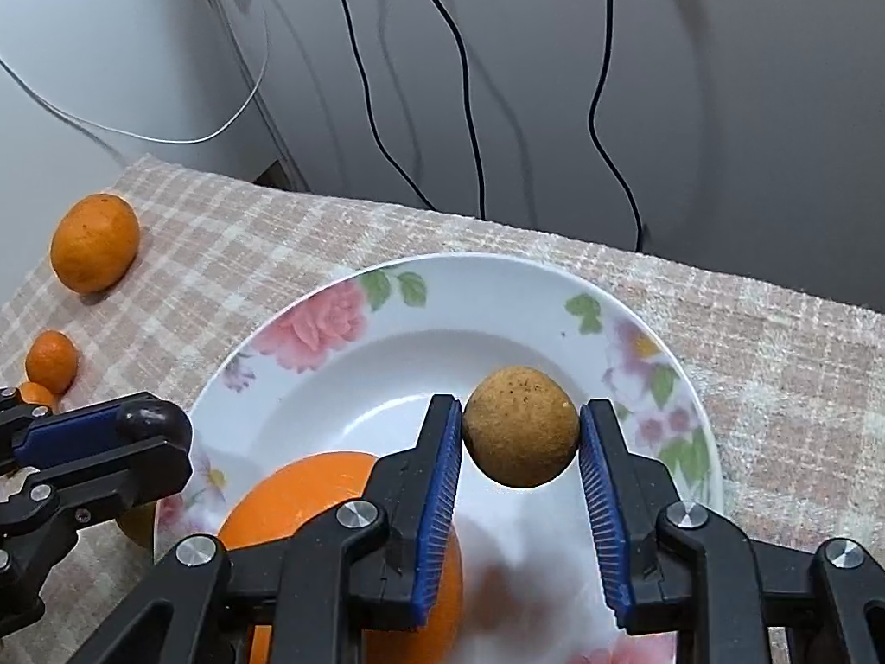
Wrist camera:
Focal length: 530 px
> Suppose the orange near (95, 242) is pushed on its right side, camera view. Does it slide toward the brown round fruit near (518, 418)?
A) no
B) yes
A)
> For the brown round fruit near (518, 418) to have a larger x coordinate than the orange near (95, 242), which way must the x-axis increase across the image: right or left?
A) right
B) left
A)
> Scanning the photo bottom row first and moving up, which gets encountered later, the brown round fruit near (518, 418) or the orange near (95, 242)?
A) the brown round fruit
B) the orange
B)
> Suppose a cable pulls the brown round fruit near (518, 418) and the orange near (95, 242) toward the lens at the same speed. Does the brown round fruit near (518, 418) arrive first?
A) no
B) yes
B)
